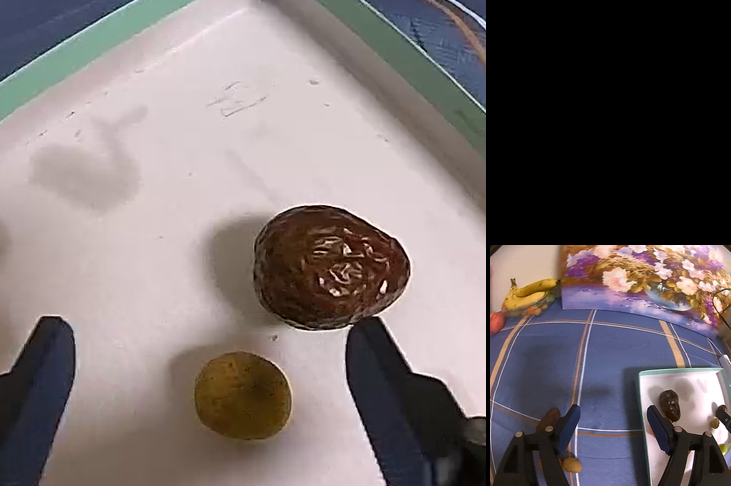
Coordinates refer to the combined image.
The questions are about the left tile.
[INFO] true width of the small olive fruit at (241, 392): 26 mm
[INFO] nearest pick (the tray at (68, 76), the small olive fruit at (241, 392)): The small olive fruit
